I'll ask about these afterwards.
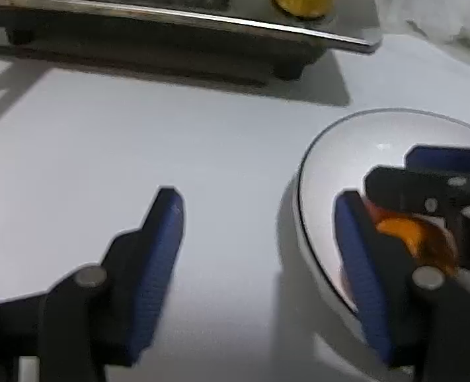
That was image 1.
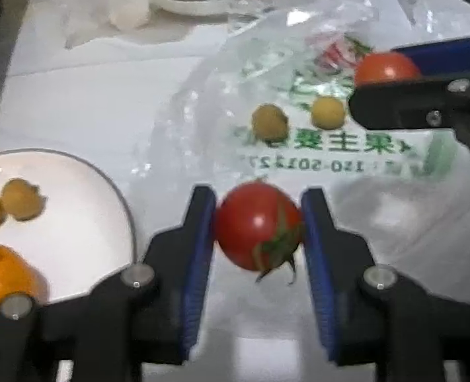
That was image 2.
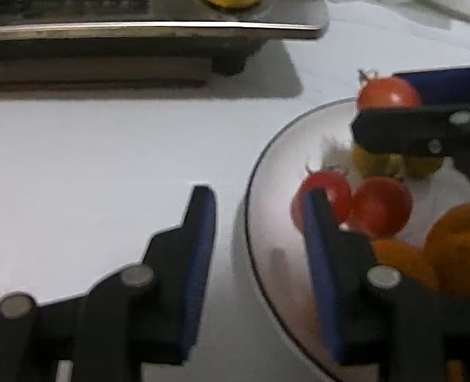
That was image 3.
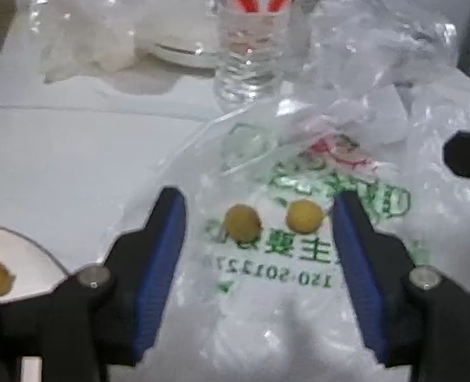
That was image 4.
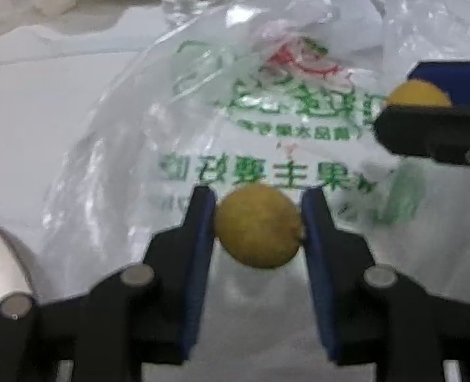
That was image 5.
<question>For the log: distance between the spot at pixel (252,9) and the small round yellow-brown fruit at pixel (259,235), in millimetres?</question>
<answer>About 191 mm apart.</answer>
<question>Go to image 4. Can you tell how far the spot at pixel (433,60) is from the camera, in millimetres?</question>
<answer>Roughly 305 mm.</answer>
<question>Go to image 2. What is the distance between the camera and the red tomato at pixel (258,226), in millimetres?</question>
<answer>It's about 109 mm away.</answer>
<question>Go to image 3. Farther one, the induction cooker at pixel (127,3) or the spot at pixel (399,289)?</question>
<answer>the induction cooker at pixel (127,3)</answer>
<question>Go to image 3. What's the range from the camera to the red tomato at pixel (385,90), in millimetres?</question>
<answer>It's 153 mm away.</answer>
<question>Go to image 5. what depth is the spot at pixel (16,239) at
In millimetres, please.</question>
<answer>Its depth is about 218 mm.</answer>
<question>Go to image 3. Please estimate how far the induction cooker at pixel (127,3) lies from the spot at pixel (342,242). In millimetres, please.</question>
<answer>Best guess: 174 mm.</answer>
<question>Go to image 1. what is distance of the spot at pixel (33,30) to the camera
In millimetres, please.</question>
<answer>The depth is 276 mm.</answer>
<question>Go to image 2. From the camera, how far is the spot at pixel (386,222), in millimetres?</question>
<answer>About 231 mm from the camera.</answer>
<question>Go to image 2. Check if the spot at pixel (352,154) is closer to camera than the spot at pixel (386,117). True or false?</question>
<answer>False.</answer>
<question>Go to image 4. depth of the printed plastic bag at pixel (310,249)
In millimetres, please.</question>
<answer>Depth: 287 mm.</answer>
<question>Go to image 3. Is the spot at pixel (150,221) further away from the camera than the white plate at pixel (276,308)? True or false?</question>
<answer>True.</answer>
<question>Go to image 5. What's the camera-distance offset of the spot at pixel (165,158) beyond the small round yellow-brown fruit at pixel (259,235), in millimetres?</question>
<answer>The spot at pixel (165,158) sits 137 mm further back.</answer>
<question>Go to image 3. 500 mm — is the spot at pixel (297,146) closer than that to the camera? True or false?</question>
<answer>True.</answer>
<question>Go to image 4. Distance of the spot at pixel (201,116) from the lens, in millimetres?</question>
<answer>The depth is 386 mm.</answer>
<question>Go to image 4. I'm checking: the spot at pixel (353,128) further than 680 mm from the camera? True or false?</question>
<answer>False.</answer>
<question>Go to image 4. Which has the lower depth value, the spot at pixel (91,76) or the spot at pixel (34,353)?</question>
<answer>The spot at pixel (34,353) is the nearer one.</answer>
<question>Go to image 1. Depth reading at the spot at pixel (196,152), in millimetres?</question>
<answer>Roughly 235 mm from the viewpoint.</answer>
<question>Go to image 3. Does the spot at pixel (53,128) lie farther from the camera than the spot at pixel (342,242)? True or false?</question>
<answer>True.</answer>
